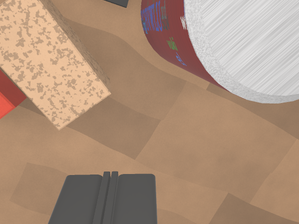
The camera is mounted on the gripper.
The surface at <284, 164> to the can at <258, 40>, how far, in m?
0.195 meters
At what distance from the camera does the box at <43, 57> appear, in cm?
13.0 centimeters
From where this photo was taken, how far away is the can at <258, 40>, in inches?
3.2 inches
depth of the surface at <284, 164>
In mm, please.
238 millimeters
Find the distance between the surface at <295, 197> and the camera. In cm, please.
25.3 centimeters
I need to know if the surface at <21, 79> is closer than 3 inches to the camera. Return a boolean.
false
